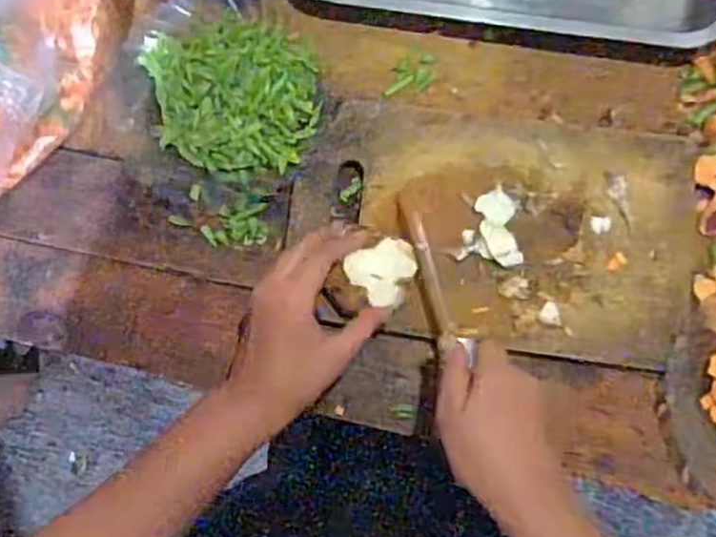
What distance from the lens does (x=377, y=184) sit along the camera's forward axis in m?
0.579

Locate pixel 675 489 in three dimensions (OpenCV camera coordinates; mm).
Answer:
(229, 162, 570)

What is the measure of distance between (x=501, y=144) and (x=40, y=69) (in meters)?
0.363

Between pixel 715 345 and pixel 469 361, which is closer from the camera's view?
pixel 469 361

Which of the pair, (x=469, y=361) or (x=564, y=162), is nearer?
(x=469, y=361)

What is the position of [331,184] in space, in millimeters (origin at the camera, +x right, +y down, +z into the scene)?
(-24, -69, 583)

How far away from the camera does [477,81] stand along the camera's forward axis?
612 mm

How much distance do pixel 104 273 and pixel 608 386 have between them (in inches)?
16.18

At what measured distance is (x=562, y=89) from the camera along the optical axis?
0.608 m

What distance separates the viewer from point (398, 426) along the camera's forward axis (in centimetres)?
56.8

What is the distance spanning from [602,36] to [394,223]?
232mm

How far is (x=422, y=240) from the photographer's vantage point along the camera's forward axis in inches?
22.44

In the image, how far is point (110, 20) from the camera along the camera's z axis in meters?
0.562

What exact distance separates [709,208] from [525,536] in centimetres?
29.8

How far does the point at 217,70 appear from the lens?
57.2 centimetres

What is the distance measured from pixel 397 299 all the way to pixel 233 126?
19.4 centimetres

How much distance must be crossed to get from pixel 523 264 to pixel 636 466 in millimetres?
170

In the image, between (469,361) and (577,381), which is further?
(577,381)

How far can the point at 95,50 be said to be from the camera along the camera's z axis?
559mm

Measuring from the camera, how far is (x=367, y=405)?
1.861 feet

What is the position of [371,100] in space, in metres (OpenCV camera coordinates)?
(0.009, -0.139, 0.596)
